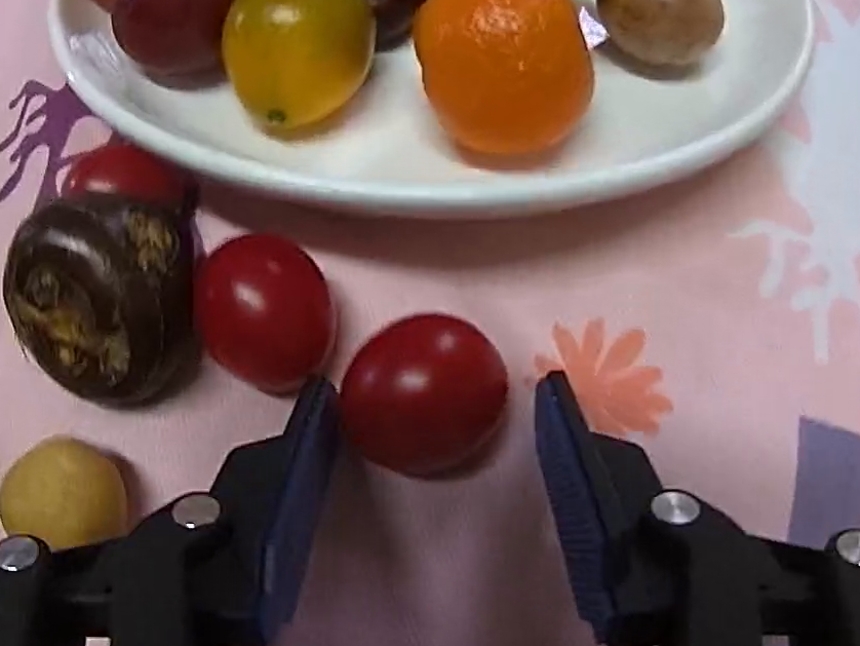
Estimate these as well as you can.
<question>Stitching this image onto the left end of a panorama, would the dark wrinkled fruit located at (99, 299) sit nearer the stitch line than the far edge?</question>
<answer>no</answer>
<question>Suppose a calibration error shifted a marker from the small yellow fruit located at (63, 490) to the red tomato located at (424, 393). In which direction is the shift, right or left?</question>
<answer>right</answer>
<question>Listing them left to right as the camera sees them, which should I name first, the dark wrinkled fruit located at (99, 299) or the red tomato located at (424, 393)?</question>
<answer>the dark wrinkled fruit</answer>
<question>With scissors working up from the picture's bottom, which of the red tomato located at (424, 393) or the small yellow fruit located at (63, 490) do they reach first?</question>
<answer>the small yellow fruit</answer>
<question>If a printer prints this photo starting from its bottom edge, which of the small yellow fruit located at (63, 490) or the red tomato located at (424, 393) gets printed first?</question>
<answer>the small yellow fruit</answer>
<question>If you had to point to where the small yellow fruit located at (63, 490) is, would you point right or left of centre?</question>
<answer>left</answer>
